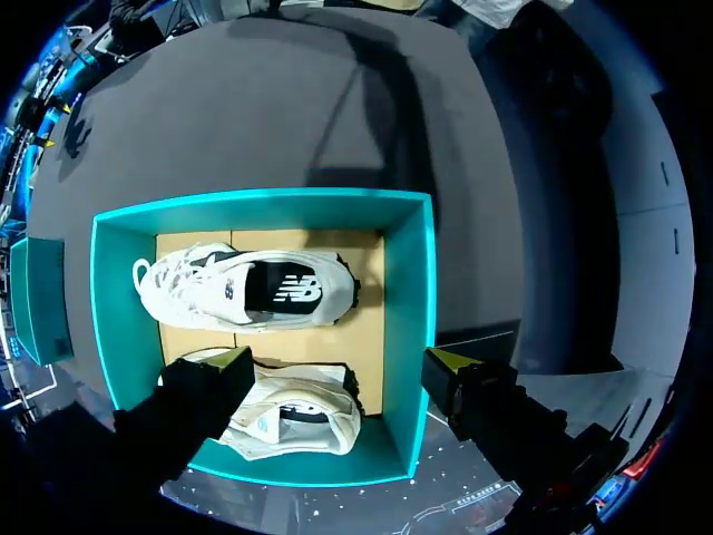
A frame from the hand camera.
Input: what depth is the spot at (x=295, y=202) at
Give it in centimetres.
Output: 18.7
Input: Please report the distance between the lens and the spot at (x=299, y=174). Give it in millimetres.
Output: 312
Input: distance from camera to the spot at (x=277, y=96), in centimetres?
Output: 30.9
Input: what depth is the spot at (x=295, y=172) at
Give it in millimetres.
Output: 312
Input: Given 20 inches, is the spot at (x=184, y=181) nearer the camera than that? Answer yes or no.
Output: yes
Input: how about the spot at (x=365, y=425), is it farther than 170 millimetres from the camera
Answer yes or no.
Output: yes
